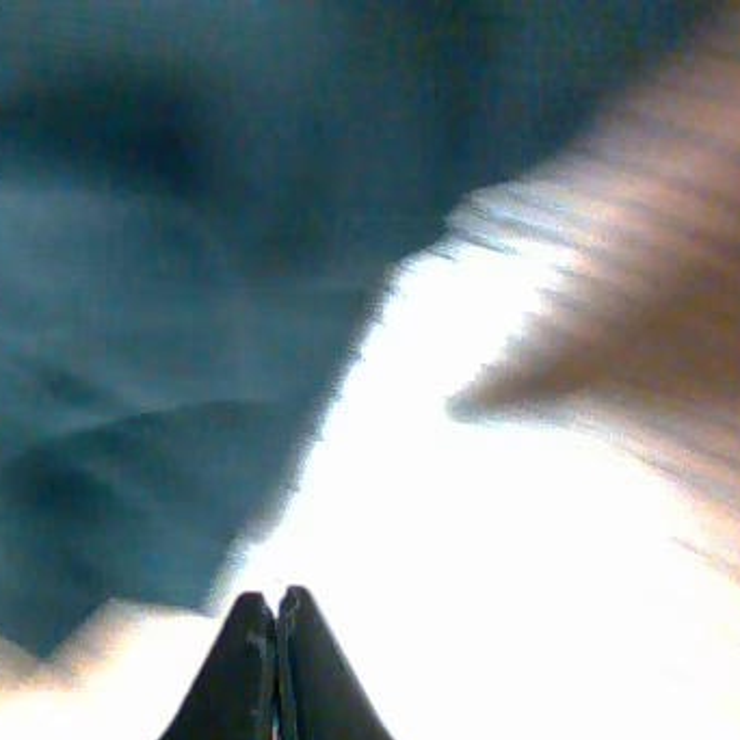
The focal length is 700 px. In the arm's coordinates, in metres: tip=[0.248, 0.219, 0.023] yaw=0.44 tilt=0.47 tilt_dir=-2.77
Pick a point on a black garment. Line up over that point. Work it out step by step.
Black garment: at (11, 228)
Going straight down, the gripper lands at: (367, 512)
Gap right in the picture ≈ -0.071 m
Gap up in the picture ≈ 0.044 m
Picture right, in the arm's axes = (cos(yaw), sin(yaw)) = (cos(0.44), sin(0.44)) = (0.905, 0.426)
Picture up, in the arm's axes = (-sin(yaw), cos(yaw)) = (-0.426, 0.905)
Move = gap right × picture right + gap up × picture up = -0.071 × (0.905, 0.426) + 0.044 × (-0.426, 0.905) = (-0.083, 0.010) m
New position = tip + move = (0.248, 0.219) + (-0.083, 0.010) = (0.165, 0.229) m
Length of the move = √((-0.083)² + 0.010²) = 0.084 m
Lined up to begin with (within 0.02 m)? 0.084 ≥ 0.02, so no
